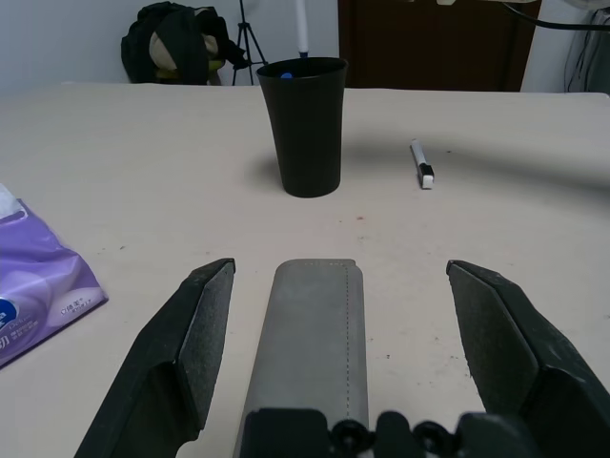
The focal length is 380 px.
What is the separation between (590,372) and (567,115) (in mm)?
532

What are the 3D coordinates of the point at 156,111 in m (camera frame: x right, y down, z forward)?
(-0.270, -0.218, 0.675)

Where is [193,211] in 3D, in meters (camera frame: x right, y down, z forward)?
(-0.110, -0.020, 0.369)

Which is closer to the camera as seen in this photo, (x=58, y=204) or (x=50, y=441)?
(x=50, y=441)

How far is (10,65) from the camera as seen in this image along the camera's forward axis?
1.241 m

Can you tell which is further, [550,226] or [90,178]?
[90,178]

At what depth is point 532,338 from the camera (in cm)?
7.8

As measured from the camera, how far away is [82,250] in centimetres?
33.1

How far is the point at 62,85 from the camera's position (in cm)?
97.3

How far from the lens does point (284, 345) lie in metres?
0.195

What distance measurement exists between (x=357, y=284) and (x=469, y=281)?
132mm

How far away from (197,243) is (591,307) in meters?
0.287

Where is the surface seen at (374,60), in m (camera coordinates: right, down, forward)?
(0.385, -0.963, 2.102)

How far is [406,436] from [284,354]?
5.60 inches

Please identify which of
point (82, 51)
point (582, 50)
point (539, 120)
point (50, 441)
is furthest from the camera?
point (582, 50)

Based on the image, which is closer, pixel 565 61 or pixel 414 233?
pixel 414 233

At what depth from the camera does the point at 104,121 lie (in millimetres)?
654

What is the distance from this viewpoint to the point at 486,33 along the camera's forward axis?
190.1 cm

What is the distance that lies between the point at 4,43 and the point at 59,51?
182mm

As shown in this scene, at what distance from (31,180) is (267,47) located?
6.649ft

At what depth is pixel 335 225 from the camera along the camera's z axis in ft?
1.073

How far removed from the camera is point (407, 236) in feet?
0.998

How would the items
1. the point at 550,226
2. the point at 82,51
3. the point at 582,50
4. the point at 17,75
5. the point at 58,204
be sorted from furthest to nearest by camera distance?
the point at 582,50 > the point at 82,51 > the point at 17,75 > the point at 58,204 > the point at 550,226
